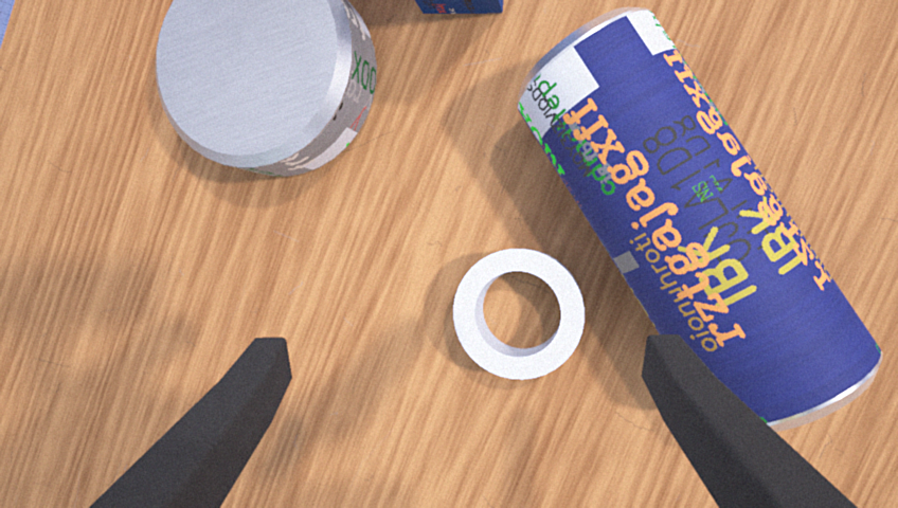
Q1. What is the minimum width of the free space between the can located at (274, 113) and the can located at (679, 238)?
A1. 63 mm

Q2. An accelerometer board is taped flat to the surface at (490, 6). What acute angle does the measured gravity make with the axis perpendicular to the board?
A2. 90 degrees

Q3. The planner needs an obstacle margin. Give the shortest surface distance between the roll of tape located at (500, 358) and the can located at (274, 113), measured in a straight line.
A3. 75 mm

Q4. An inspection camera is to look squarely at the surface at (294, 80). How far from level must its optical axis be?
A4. 90 degrees

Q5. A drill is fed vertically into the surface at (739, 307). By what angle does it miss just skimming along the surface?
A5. 81 degrees

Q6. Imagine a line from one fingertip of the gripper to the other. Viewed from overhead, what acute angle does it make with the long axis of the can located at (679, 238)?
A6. 59 degrees

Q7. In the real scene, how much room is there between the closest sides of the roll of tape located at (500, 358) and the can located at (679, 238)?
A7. 16 mm

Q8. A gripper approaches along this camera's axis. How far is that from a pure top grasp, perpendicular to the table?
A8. 13 degrees

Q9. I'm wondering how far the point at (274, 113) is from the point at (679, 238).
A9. 149 mm

